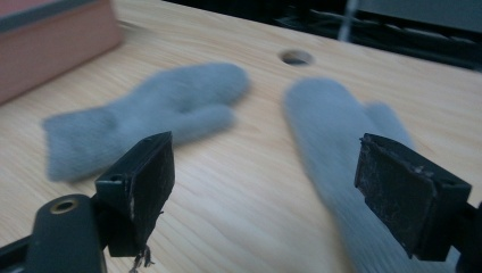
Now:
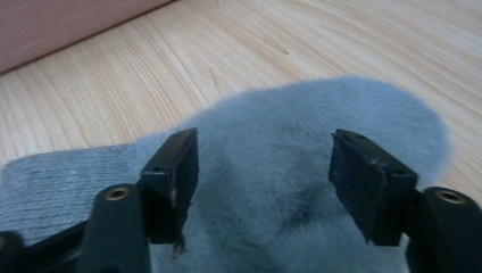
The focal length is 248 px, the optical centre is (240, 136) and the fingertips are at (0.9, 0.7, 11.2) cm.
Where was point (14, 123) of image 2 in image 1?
[22, 123]
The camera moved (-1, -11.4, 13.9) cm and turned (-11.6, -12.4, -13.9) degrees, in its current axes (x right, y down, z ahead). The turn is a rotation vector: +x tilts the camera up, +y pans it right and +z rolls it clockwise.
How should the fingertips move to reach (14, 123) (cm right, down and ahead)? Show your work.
In image 1: (22, 123)
Lens distortion: small
Without the rotation = (22, 123) rotated by (11.6, 12.4, 13.9) degrees = (109, 36)
Disparity in x = 109 - 14 = 95 px
Pixels from centre = 109 - 240 = -131 px
Depth = (focal length * move right - pixels from centre * move ahead) / disparity = (248 * (-1) - (-131) * 13.9) / 95 = (-248 - (-1820.9)) / 95 = 1572.9 / 95 = 16.6 cm
Right of the camera ≈ -15.3 cm
Down from the camera ≈ -0.9 cm
Offset = (right, down, depth) - fingertips = (-15.3, -0.9, 16.6) - (0.9, 0.7, 11.2) = (-16.2, -1.6, 5.4) cm
Would closing now pinch that exact spot? no
